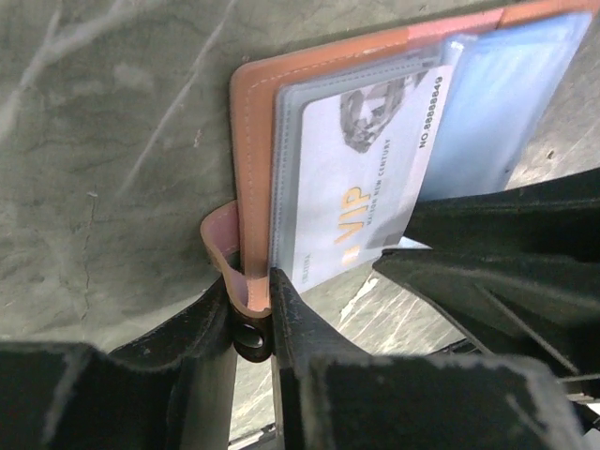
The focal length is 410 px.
In a photo editor, should I drag the pale vip card near x=369, y=127 left or right to bring it horizontally closer to the leather? left
To guard the pale vip card near x=369, y=127 against a sideways collision with the leather, on which side of the pale vip card near x=369, y=127 should a bumper go, left or right? left
